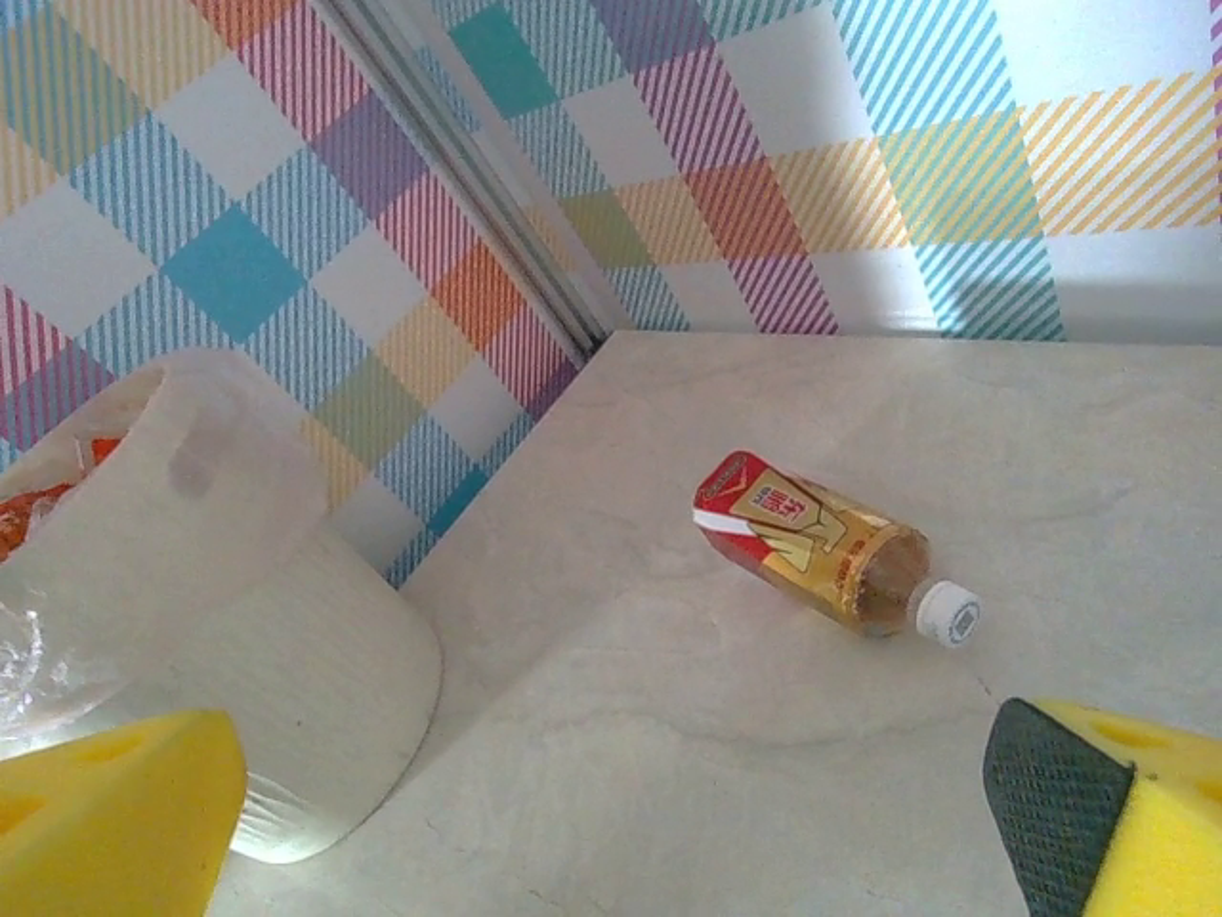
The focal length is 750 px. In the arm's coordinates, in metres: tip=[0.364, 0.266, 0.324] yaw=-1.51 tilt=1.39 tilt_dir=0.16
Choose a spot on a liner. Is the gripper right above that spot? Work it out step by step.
Liner: at (29, 658)
Where the gripper would land: below the image
Offset right in the image ≈ -0.371 m
Offset up in the image ≈ 0.186 m
Image right, in the arm's axes = (cos(yaw), sin(yaw)) = (cos(-1.51), sin(-1.51)) = (0.061, -0.998)
Image up, in the arm's axes = (-sin(yaw), cos(yaw)) = (0.998, 0.061)
Move = offset right * image right + offset up * image up = -0.371 * (0.061, -0.998) + 0.186 * (0.998, 0.061) = (0.163, 0.382) m
New position = tip + move = (0.364, 0.266) + (0.163, 0.382) = (0.527, 0.648) m
Length of the move = sqrt(0.163^2 + 0.382^2) = 0.415 m
Lined up (within 0.02 m)? 0.415 >= 0.02, so no
